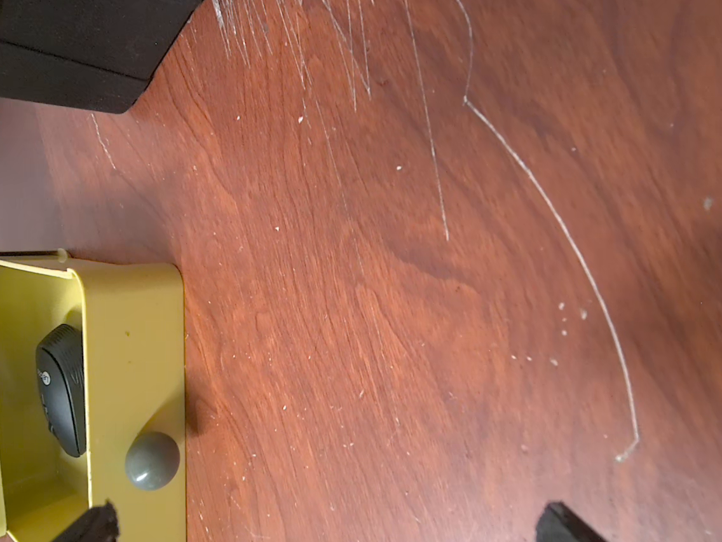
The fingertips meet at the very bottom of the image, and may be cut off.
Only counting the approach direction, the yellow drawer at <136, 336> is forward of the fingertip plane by 0.135 m.
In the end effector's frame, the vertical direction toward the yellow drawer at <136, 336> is down.
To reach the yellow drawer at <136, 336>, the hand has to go left.
